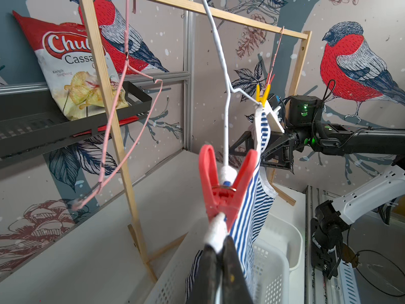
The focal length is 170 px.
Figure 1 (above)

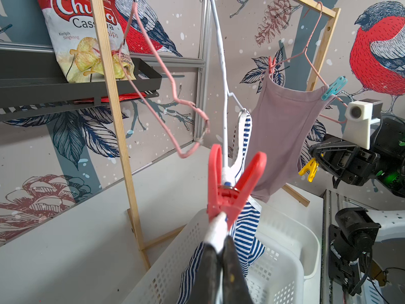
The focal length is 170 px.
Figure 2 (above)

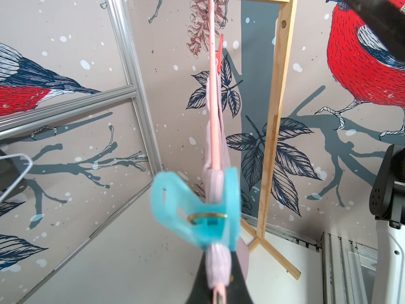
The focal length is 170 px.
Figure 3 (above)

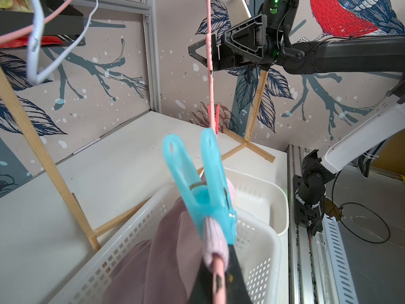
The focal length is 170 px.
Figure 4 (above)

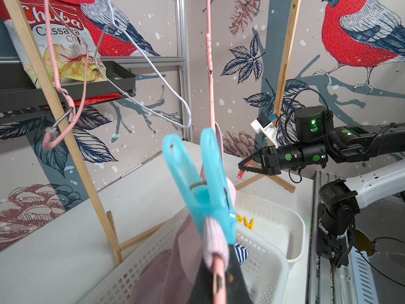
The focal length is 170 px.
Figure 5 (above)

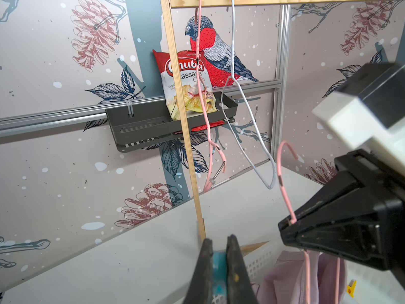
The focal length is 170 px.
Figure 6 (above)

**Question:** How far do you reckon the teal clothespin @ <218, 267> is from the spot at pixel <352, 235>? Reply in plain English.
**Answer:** The vector from the teal clothespin @ <218, 267> to the spot at pixel <352, 235> has a length of 13.8 cm.

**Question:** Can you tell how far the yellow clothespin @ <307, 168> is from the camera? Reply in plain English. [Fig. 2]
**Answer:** By my estimate, the yellow clothespin @ <307, 168> is 32.5 cm from the camera.

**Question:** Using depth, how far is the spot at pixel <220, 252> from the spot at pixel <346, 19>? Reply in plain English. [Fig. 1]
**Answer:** Between the spot at pixel <220, 252> and the spot at pixel <346, 19>, the distance is 83.2 cm.

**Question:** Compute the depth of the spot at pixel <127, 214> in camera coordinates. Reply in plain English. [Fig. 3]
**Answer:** In camera coordinates, the spot at pixel <127, 214> has a depth of 70.7 cm.

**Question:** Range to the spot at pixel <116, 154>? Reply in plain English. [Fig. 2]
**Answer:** The depth of the spot at pixel <116, 154> is 71.4 cm.

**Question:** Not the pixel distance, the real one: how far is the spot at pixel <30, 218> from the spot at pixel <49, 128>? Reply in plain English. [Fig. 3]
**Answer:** A straight line from the spot at pixel <30, 218> to the spot at pixel <49, 128> would be 25.1 cm long.

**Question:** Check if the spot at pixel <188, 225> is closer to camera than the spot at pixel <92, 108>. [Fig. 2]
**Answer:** yep

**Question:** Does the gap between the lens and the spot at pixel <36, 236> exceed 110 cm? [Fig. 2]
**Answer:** nope

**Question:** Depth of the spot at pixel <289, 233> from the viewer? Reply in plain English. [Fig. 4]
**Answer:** In camera coordinates, the spot at pixel <289, 233> has a depth of 45.4 cm.

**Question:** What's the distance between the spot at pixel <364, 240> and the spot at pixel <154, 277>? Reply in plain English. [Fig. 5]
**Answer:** The Euclidean distance from the spot at pixel <364, 240> to the spot at pixel <154, 277> measures 57.2 cm.

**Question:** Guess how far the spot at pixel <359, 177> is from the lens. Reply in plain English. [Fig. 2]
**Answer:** By my estimate, the spot at pixel <359, 177> is 29.8 cm from the camera.

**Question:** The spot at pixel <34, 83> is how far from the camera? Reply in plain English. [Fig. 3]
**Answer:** Seen from the camera, the spot at pixel <34, 83> lies at a depth of 46.4 cm.

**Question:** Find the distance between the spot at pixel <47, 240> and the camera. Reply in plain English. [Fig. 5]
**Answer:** The spot at pixel <47, 240> appears at a camera distance of 50.9 cm.

